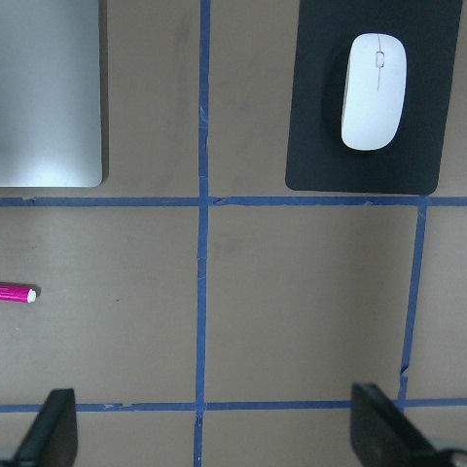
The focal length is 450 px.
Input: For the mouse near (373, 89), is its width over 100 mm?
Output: No
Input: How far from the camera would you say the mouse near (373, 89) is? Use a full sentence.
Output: The z-distance from the camera to the mouse near (373, 89) is 446 mm.
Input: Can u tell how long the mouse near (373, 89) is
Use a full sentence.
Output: The real-world length of the mouse near (373, 89) comes to approximately 113 mm.
